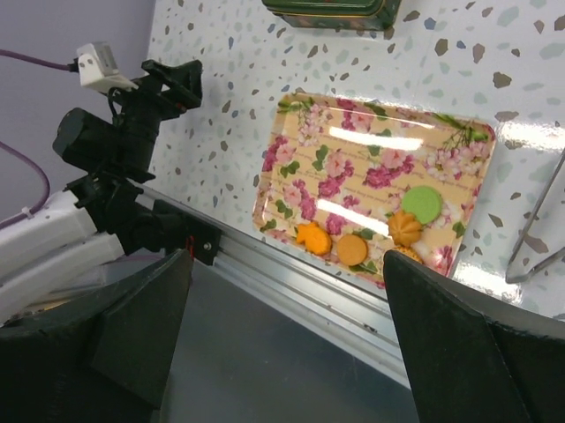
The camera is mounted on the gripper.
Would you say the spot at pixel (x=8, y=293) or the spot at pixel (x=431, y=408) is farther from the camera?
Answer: spot at pixel (x=8, y=293)
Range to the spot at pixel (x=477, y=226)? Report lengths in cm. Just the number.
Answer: 38
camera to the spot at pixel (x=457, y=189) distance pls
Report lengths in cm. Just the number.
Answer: 38
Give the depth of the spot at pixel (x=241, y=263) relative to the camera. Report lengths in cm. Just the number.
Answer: 58
